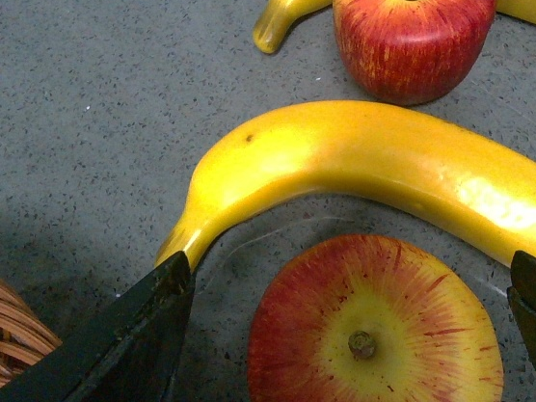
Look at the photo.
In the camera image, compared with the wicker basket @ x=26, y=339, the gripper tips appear higher.
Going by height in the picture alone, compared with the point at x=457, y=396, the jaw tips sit higher.
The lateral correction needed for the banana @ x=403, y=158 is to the right.
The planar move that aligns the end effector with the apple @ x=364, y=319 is 0.6 cm to the right and 1.6 cm down.
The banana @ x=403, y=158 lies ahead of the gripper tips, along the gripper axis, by 5.2 cm.
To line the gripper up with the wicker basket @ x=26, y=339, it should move 8.6 cm to the left and 2.2 cm down.
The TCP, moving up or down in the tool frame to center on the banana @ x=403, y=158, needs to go 0.2 cm up.
